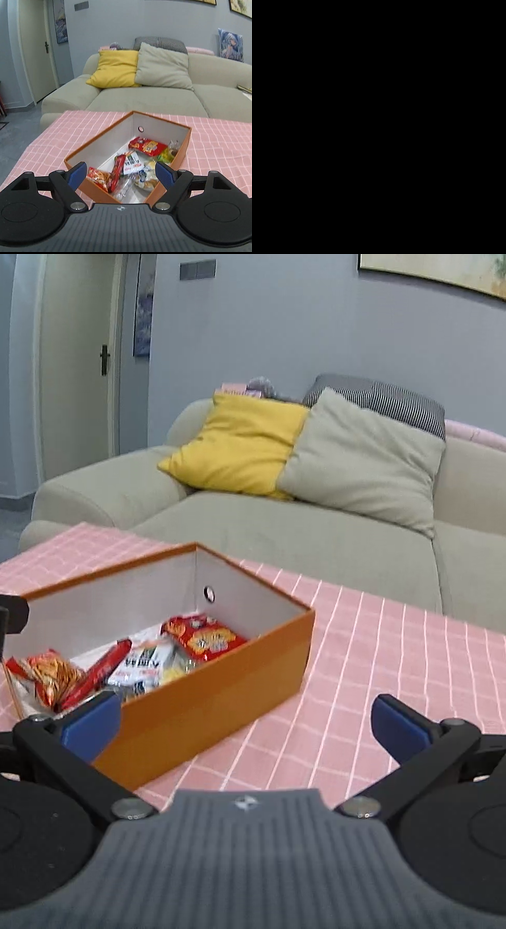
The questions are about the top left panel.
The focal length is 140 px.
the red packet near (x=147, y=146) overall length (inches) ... 4.5
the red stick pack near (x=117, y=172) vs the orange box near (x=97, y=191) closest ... orange box
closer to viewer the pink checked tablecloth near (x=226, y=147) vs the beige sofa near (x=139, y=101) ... pink checked tablecloth
